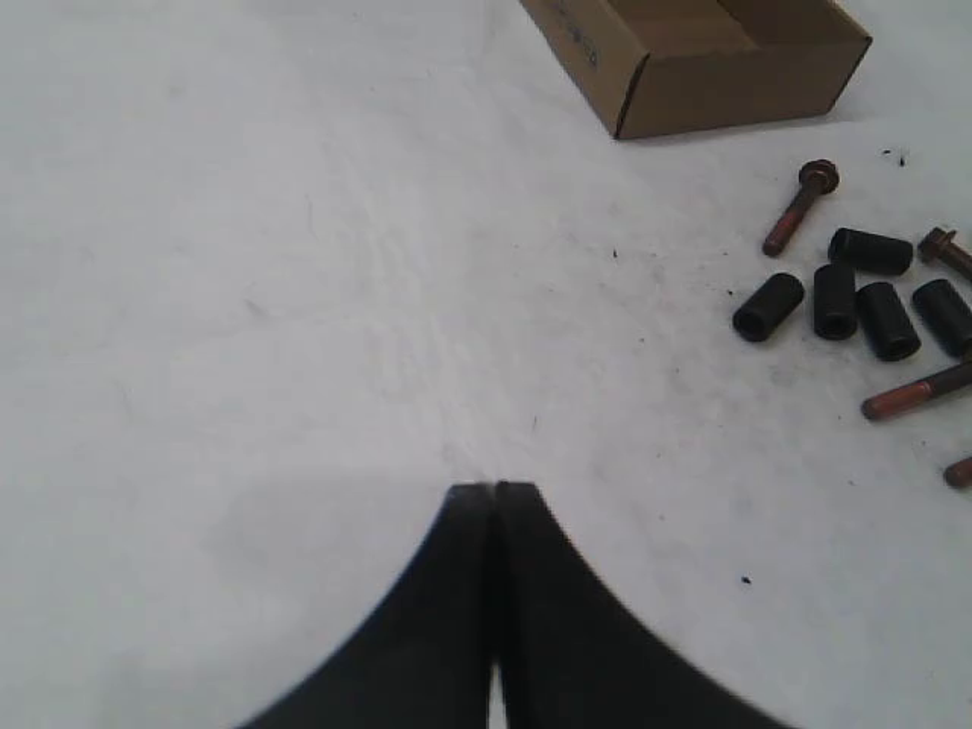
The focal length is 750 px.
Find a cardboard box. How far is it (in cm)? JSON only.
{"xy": [662, 67], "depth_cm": 36.2}
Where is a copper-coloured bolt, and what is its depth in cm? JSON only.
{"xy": [817, 175], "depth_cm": 38.8}
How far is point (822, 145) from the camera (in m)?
0.42
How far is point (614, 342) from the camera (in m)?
0.31
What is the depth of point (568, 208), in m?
0.36
